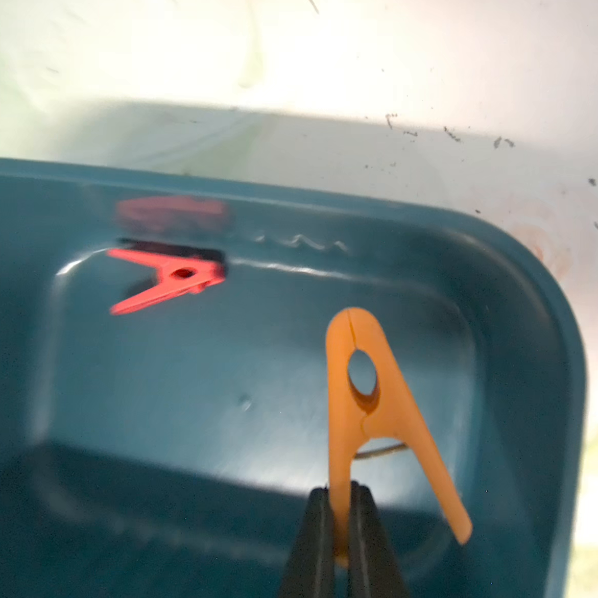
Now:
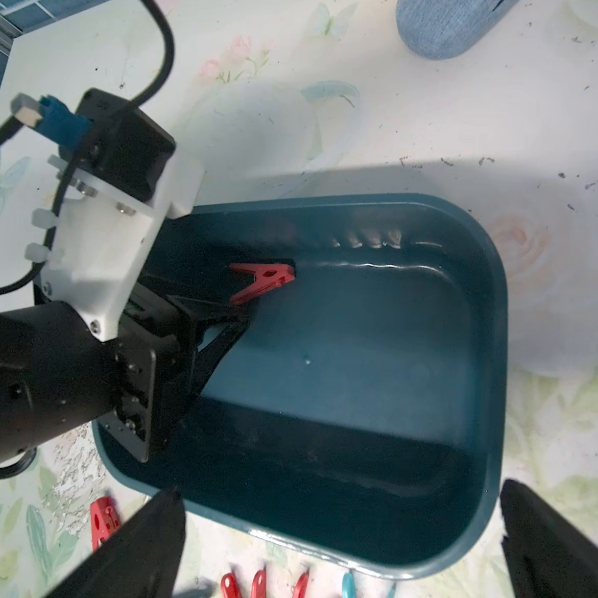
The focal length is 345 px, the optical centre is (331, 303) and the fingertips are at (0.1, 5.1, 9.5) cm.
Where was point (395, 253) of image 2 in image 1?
[380, 265]
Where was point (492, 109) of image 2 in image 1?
[516, 67]
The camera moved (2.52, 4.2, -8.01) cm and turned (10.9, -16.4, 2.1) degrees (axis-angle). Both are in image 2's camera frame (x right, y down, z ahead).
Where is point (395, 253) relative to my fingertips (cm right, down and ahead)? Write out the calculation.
Same point in image 1: (380, 265)
Lens distortion: small
Corrected for the turn = (380, 265) rotated by (-10.9, 16.4, -2.1) degrees = (488, 327)
Shift in x = 488 - 395 = 93 px
Pixels from centre = 488 - 331 = 157 px
Depth = (focal length * move right - pixels from centre * move ahead) / shift = (345 * 2.52 - 157 * (-8.01)) / 93 = (869.4 - (-1257.57)) / 93 = 2126.97 / 93 = 22.9 cm
Right of the camera: about 4.2 cm
Down from the camera: about -3.1 cm
From the fingertips = (right, down, depth) - fingertips = (4.2, -3.1, 22.9) - (0.1, 5.1, 9.5) = (4.1, -8.2, 13.4) cm
If I closed now, would that point be between the fingertips? no
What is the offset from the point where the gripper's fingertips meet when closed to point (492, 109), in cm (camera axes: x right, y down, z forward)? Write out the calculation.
Same point in image 1: (516, 67)
Lens distortion: small
Corrected for the turn = (516, 67) rotated by (-10.9, 16.4, -2.1) degrees = (627, 107)
Shift in x = 627 - 492 = 135 px
Pixels from centre = 627 - 331 = 296 px
Depth = (focal length * move right - pixels from centre * move ahead) / shift = (345 * 2.52 - 296 * (-8.01)) / 135 = (869.4 - (-2370.96)) / 135 = 3240.36 / 135 = 24.0 cm
Right of the camera: about 11.1 cm
Down from the camera: about -12.6 cm
From the fingertips = (right, down, depth) - fingertips = (11.1, -12.6, 24.0) - (0.1, 5.1, 9.5) = (11.0, -17.7, 14.5) cm
If I closed now, would that point be between the fingertips? no
